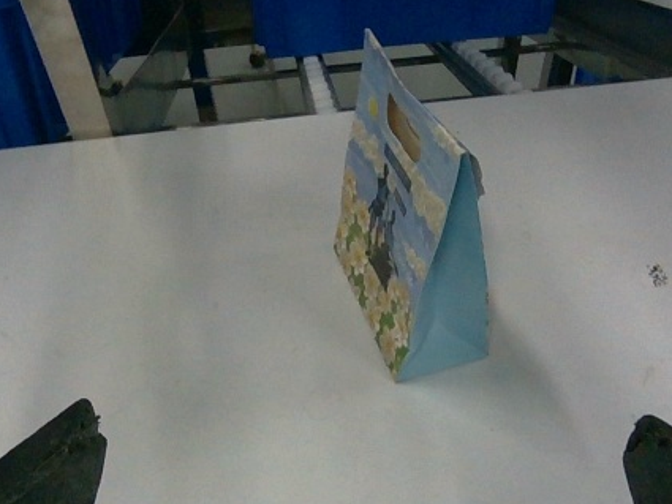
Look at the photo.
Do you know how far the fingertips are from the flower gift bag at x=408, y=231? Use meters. Distance is 0.225 m.
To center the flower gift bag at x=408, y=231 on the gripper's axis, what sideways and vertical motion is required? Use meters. The gripper should go 0.042 m right and 0.068 m down.
